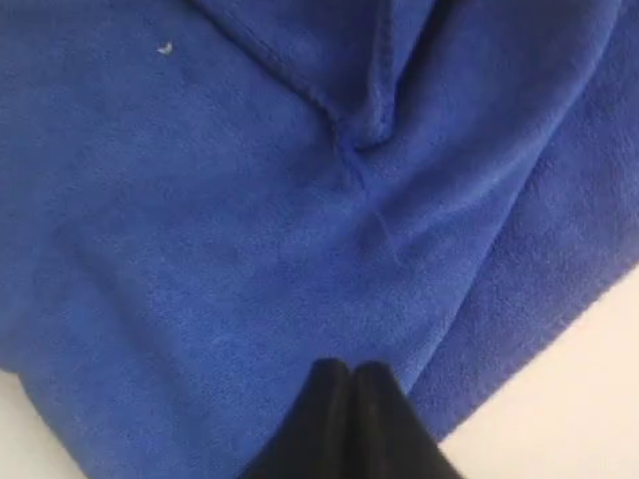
Where along the depth axis is the spot at x=104, y=93, counting from the camera in inches? Tell me briefly.
Answer: Close to 10.0 inches.
Is there a blue towel in view?
Answer: yes
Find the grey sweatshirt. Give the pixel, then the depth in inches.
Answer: I can't see the grey sweatshirt here.
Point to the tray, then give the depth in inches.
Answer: This photo doesn't show any tray.
